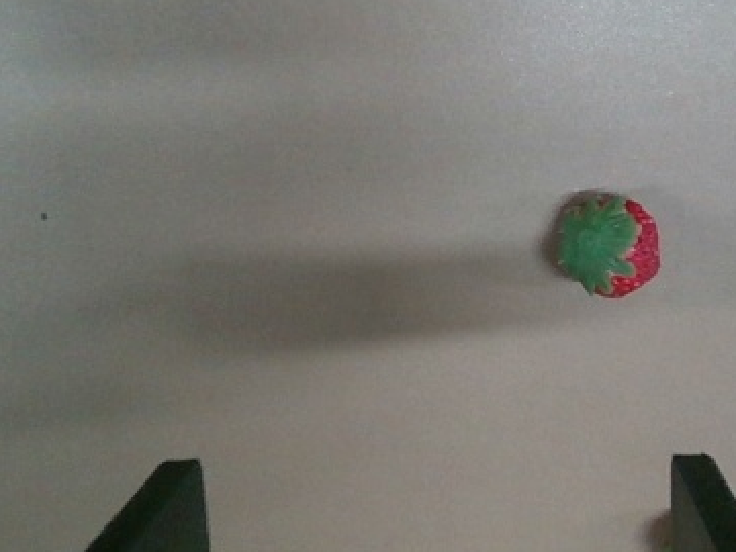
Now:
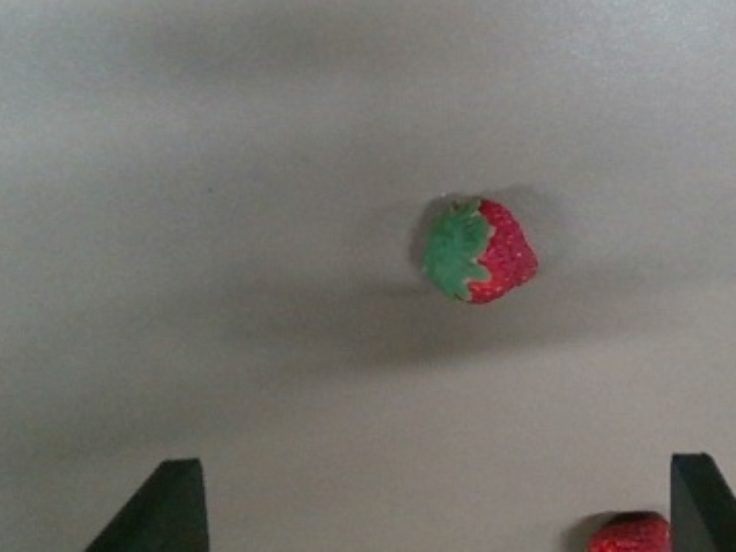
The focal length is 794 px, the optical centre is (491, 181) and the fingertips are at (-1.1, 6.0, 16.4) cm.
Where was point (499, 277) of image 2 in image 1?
[641, 273]
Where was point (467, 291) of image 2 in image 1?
[609, 285]
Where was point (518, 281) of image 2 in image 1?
[650, 276]
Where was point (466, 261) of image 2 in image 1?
[612, 256]
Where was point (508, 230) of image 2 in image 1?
[650, 228]
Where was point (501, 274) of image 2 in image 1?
[643, 271]
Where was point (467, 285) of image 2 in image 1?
[610, 279]
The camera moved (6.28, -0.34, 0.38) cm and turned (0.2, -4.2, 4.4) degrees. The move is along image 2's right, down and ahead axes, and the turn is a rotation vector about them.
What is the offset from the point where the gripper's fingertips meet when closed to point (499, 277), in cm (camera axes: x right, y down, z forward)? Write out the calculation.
Match in image 1: (641, 273)
Lens distortion: small
With the camera's turn undone = (641, 273) rotated by (-0.2, 4.2, -4.4) degrees = (709, 263)
Shift in x = 709 - 499 = 210 px
Pixels from centre = 709 - 491 = 218 px
Depth = (focal length * move right - pixels from centre * move ahead) / shift = (794 * 6.28 - 218 * 0.38) / 210 = (4986.32 - 82.84) / 210 = 4903.48 / 210 = 23.3 cm
Right of the camera = (x - centre x) * depth / focal length = (499 - 491) * 23.3 / 794 = 0.2 cm
Down from the camera = (y - centre y) * depth / focal length = (277 - 181) * 23.3 / 794 = 2.8 cm
From the fingertips = (right, down, depth) - fingertips = (0.2, 2.8, 23.3) - (-1.1, 6.0, 16.4) = (1.3, -3.2, 6.9) cm
Is that point where the fingertips would close? no
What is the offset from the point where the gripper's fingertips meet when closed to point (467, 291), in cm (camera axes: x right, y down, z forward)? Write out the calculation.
Match in image 1: (609, 285)
Lens distortion: small
With the camera's turn undone = (609, 285) rotated by (-0.2, 4.2, -4.4) degrees = (677, 278)
Shift in x = 677 - 467 = 210 px
Pixels from centre = 677 - 491 = 186 px
Depth = (focal length * move right - pixels from centre * move ahead) / shift = (794 * 6.28 - 186 * 0.38) / 210 = (4986.32 - 70.68) / 210 = 4915.64 / 210 = 23.4 cm
Right of the camera = (x - centre x) * depth / focal length = (467 - 491) * 23.4 / 794 = -0.7 cm
Down from the camera = (y - centre y) * depth / focal length = (291 - 181) * 23.4 / 794 = 3.2 cm
From the fingertips = (right, down, depth) - fingertips = (-0.7, 3.2, 23.4) - (-1.1, 6.0, 16.4) = (0.4, -2.8, 7.0) cm
Is that point where the fingertips would close? no
